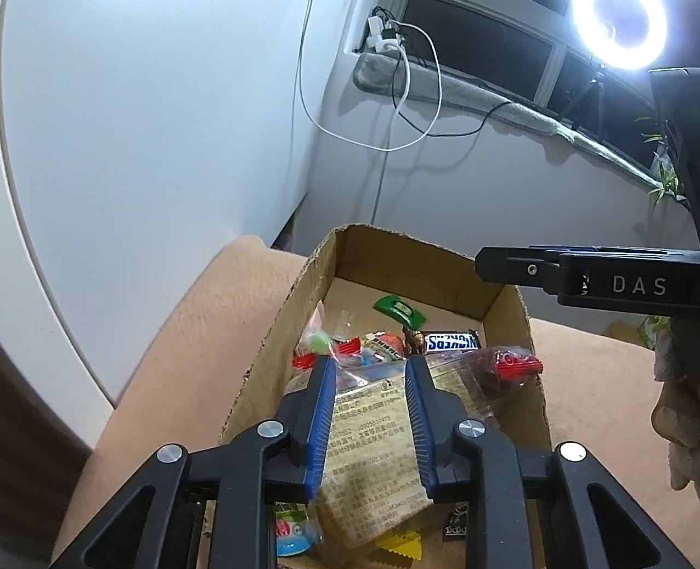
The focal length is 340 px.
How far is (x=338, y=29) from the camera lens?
18.68 inches

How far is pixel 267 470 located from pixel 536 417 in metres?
0.18

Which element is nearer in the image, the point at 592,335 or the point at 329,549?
the point at 329,549

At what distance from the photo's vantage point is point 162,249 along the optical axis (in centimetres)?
22.8

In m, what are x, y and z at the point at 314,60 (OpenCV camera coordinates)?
(-0.059, -0.336, 0.427)

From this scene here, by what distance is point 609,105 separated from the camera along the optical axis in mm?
528

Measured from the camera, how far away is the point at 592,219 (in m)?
0.64

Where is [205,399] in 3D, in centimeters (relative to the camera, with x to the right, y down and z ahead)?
(-10.1, 7.9, 21.1)

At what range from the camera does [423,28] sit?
1.04m

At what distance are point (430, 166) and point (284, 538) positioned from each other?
26.41 inches

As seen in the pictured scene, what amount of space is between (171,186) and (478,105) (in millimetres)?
577

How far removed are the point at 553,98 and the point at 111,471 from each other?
5.355ft

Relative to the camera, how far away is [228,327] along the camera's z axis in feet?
0.86

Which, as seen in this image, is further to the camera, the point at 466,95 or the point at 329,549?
the point at 466,95

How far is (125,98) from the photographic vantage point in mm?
132

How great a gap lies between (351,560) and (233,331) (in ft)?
0.62

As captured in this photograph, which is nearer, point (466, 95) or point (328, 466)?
point (328, 466)

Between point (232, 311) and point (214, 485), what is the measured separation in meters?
0.23

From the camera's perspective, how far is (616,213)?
24.13 inches

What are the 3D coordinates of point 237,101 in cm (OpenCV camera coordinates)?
(-10.6, -16.7, 26.7)

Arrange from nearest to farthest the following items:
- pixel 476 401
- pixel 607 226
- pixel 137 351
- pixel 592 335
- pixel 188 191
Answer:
pixel 476 401, pixel 137 351, pixel 188 191, pixel 592 335, pixel 607 226

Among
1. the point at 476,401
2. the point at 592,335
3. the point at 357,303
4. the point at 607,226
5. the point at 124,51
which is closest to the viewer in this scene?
the point at 124,51

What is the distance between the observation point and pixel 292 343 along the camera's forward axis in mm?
223
